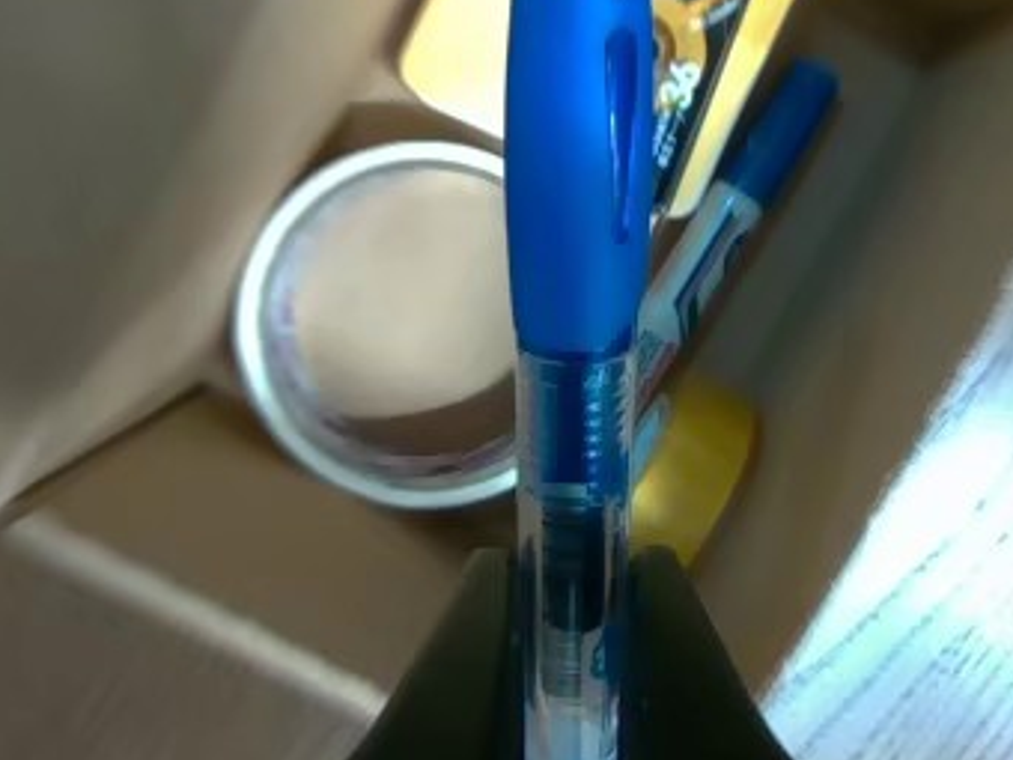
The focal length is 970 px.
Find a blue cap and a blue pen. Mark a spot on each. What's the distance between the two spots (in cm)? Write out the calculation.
Blue cap: at (779, 138), depth ≈ 25.0 cm
Blue pen: at (579, 111), depth ≈ 7.3 cm
Gap in the image plane ≈ 5.8 cm
Depth gap = 25.0 - 7.3 = 17.7 cm
Total distance = sqrt(gap in the image plane^2 + depth gap^2) = sqrt(5.8^2 + 17.7^2) = 18.6 cm
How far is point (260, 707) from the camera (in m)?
0.27
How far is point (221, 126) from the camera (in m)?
0.17
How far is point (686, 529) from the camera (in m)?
0.21
